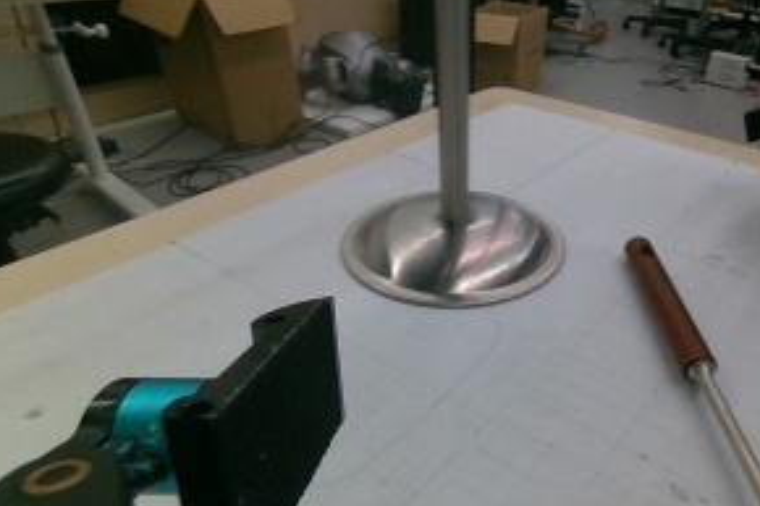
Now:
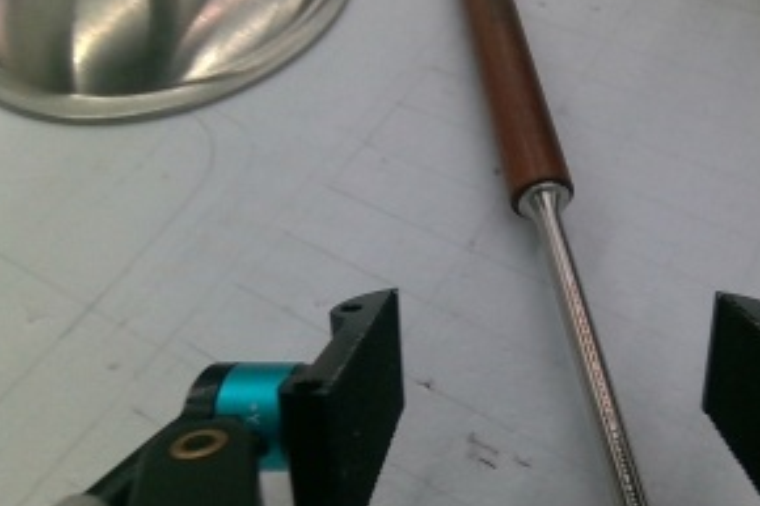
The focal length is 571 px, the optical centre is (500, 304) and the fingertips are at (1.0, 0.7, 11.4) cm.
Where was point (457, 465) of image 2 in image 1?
[666, 498]
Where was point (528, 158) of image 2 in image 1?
[692, 348]
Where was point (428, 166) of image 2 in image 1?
[624, 351]
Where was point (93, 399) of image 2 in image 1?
[455, 440]
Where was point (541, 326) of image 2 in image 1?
[702, 435]
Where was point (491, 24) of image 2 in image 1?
[654, 279]
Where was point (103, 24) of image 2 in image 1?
[413, 247]
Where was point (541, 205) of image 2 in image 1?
[701, 372]
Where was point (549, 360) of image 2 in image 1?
[710, 452]
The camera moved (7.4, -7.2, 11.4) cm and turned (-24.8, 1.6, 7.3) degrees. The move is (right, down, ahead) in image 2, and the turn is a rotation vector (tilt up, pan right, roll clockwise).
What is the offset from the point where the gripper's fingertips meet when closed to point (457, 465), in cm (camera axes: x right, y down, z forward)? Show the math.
In image 1: (666, 498)
Lens distortion: small
Without the rotation = (666, 498) rotated by (24.8, -1.6, -7.3) degrees = (649, 223)
Parallax in y = 223 − 465 = -242 px
Pixels from centre = 223 − 304 = -81 px
Depth = (focal length × move down − pixels from centre × move ahead) / parallax = (571 × (-7.2) − (-81) × 11.4) / (-242) = (-4111.2 − (-923.4)) / (-242) = -3187.8 / (-242) = 13.2 cm
Right of the camera = (x − centre x) × depth / focal length = (457 − 500) × 13.2 / 571 = -1.0 cm
Down from the camera = (y − centre y) × depth / focal length = (465 − 304) × 13.2 / 571 = 3.7 cm
From the fingertips = (right, down, depth) − fingertips = (-1.0, 3.7, 13.2) − (1.0, 0.7, 11.4) = (-2.0, 3.0, 1.8) cm
Is that point where the fingertips would close? no
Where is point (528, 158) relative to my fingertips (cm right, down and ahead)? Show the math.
In image 1: (692, 348)
Lens distortion: small
Without the rotation = (692, 348) rotated by (24.8, -1.6, -7.3) degrees = (675, 67)
Parallax in x = 675 − 528 = 147 px
Pixels from centre = 675 − 500 = 175 px
Depth = (focal length × move right − pixels from centre × move ahead) / parallax = (571 × 7.4 − 175 × 11.4) / 147 = (4225.4 − 1995) / 147 = 2230.4 / 147 = 15.2 cm
Right of the camera = (x − centre x) × depth / focal length = (528 − 500) × 15.2 / 571 = 0.7 cm
Down from the camera = (y − centre y) × depth / focal length = (158 − 304) × 15.2 / 571 = -3.9 cm
From the fingertips = (right, down, depth) − fingertips = (0.7, -3.9, 15.2) − (1.0, 0.7, 11.4) = (-0.3, -4.6, 3.8) cm
Is that point where the fingertips would close? no
